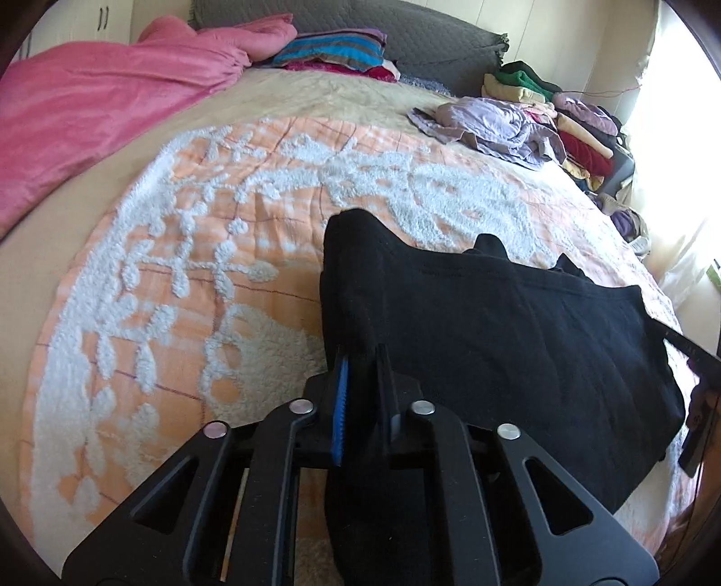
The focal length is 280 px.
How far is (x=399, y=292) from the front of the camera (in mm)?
162

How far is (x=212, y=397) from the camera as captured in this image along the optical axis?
118mm

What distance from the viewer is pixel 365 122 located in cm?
49.0

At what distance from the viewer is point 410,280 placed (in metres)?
0.172

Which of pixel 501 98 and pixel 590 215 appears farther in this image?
pixel 501 98

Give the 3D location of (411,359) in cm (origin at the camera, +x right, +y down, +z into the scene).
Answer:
(2.6, 3.6, 13.4)

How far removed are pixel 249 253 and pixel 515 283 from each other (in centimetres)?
20.1

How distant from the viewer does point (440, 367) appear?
0.134 meters

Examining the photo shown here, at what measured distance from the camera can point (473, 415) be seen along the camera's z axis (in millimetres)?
116

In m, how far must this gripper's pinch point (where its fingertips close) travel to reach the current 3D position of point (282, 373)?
0.041

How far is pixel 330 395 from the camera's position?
83 mm

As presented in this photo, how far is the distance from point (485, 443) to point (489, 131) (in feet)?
2.317

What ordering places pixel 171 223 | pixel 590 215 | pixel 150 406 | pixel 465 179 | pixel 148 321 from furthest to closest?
1. pixel 590 215
2. pixel 465 179
3. pixel 171 223
4. pixel 148 321
5. pixel 150 406

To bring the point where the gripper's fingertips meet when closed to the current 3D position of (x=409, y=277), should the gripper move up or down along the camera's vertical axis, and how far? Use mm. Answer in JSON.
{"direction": "up", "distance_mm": 41}

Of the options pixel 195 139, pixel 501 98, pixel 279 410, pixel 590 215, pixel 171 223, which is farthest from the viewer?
pixel 501 98

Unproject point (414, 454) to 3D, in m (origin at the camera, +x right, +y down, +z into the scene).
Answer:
(0.014, 0.043, 0.061)

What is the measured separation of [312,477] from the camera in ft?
0.348

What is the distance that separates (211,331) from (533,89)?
1863 millimetres

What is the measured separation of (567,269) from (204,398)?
0.338 metres

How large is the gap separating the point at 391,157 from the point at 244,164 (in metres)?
0.194

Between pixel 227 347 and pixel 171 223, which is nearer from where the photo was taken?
pixel 227 347

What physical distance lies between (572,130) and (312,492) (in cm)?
188.8

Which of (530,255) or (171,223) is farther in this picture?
(530,255)

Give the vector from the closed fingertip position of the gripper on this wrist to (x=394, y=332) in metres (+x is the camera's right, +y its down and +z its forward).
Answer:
(0.018, -0.012, 0.011)

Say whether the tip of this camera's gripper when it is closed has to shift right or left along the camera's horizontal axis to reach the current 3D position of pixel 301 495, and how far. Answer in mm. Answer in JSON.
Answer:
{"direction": "left", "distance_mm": 26}

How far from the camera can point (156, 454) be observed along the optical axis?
0.090 m

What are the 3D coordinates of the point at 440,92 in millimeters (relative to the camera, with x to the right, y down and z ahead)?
(468, -1139, 1281)
